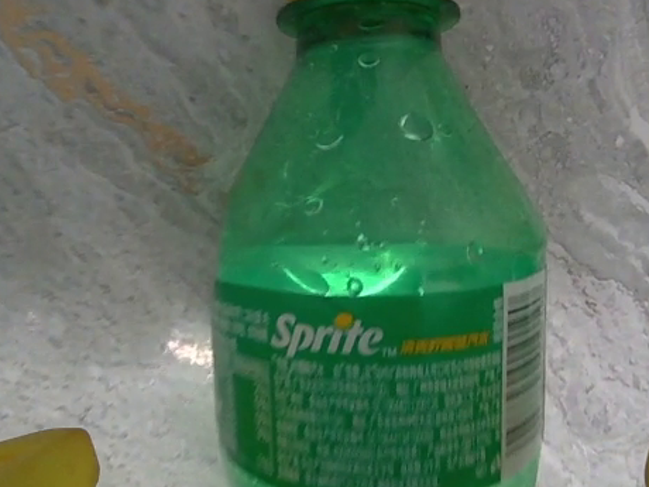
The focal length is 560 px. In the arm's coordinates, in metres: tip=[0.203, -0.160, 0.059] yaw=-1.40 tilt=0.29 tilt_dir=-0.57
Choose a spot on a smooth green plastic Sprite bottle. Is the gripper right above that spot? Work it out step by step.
Smooth green plastic Sprite bottle: pixel (383, 335)
Spot straight below the gripper: (368, 459)
Offset right in the image ≈ 0.000 m
Offset up in the image ≈ 0.027 m
Image right, in the arm's axes = (cos(yaw), sin(yaw)) = (cos(-1.40), sin(-1.40)) = (0.170, -0.985)
Image up, in the arm's axes = (-sin(yaw), cos(yaw)) = (0.985, 0.170)
Move = offset right × image right + offset up × image up = 0.000 × (0.170, -0.985) + 0.027 × (0.985, 0.170) = (0.027, 0.005) m
Target = tip + move = (0.203, -0.160) + (0.027, 0.005) = (0.230, -0.155) m
Length of the move = √(0.027² + 0.005²) = 0.027 m
Lined up (within 0.02 m)? 0.027 ≥ 0.02, so no
